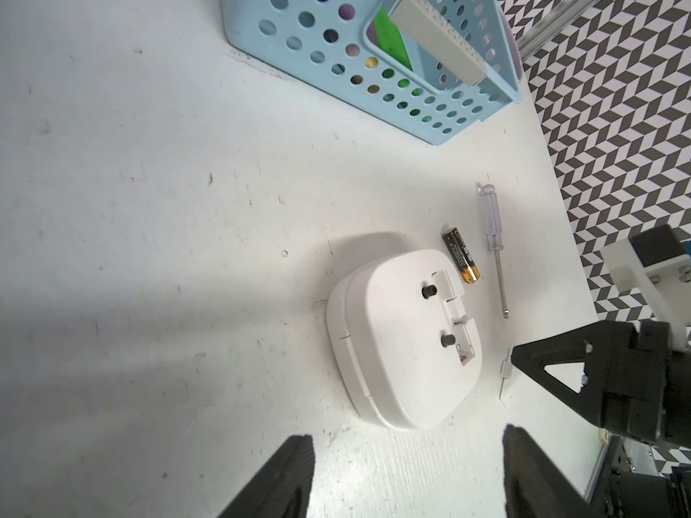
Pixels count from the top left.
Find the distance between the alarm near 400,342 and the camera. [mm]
It's about 154 millimetres away.

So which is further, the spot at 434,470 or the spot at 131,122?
I'd go with the spot at 434,470.

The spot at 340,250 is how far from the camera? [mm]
190 millimetres or so.

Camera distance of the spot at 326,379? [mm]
That's 160 millimetres.

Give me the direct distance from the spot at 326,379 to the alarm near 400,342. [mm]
I'd say 46 millimetres.

